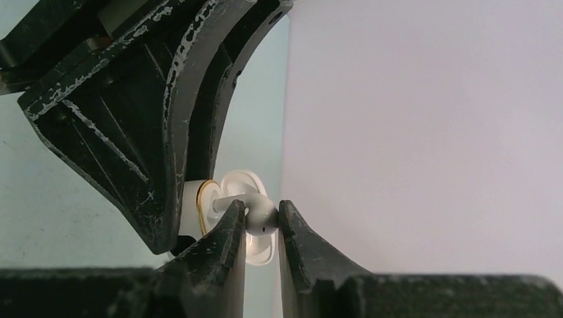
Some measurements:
The camera sees the point at (337, 113) at a depth of 81.2 cm.
In the real scene, the point at (8, 56) and the point at (469, 19) are separated by 81.0 cm, point to point.
As for the point at (8, 56) and the point at (244, 80), the farther away is the point at (244, 80).
The point at (79, 97) lies at roughly 12.8 cm from the camera.
Along the camera's viewing axis, the point at (469, 19) is 72.8 cm out.
Taking depth into account, the point at (206, 50) and the point at (244, 80) are 59.4 cm apart.
The point at (206, 50) appears at a camera distance of 11.6 cm.
Going straight from the point at (337, 113) to the point at (79, 97) covers 71.8 cm.
